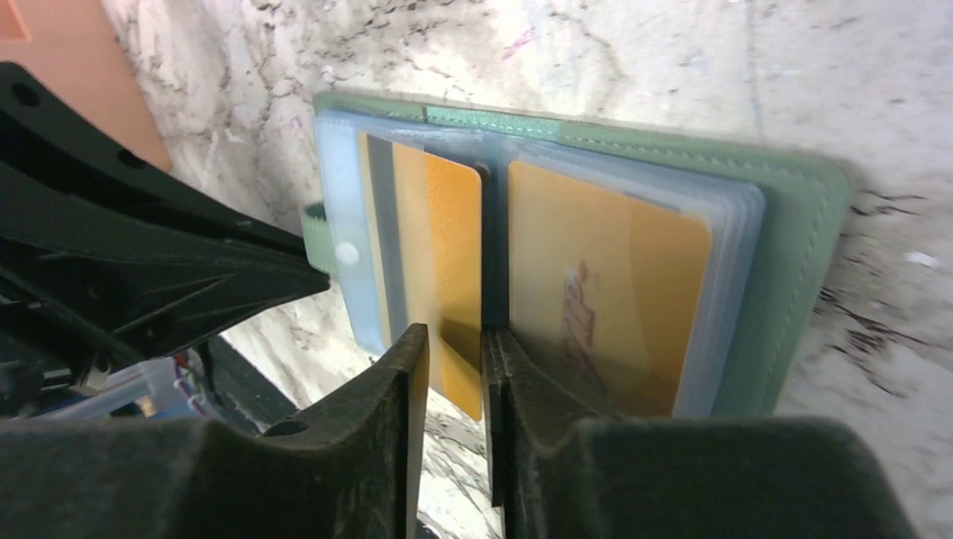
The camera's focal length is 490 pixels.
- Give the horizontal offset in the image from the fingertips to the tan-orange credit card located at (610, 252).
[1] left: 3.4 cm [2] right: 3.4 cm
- 2
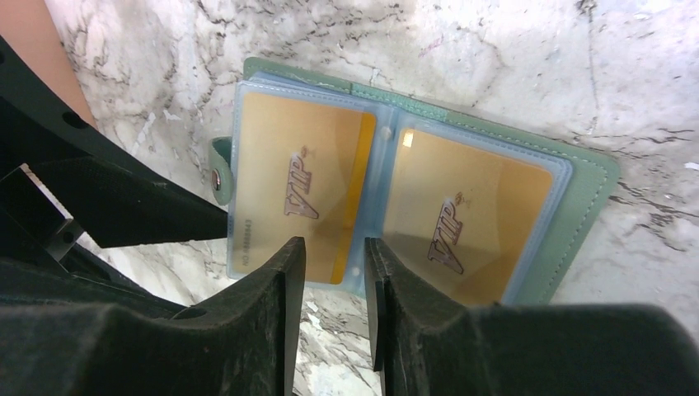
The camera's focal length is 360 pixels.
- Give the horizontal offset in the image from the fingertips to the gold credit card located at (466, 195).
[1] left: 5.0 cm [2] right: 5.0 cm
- 2
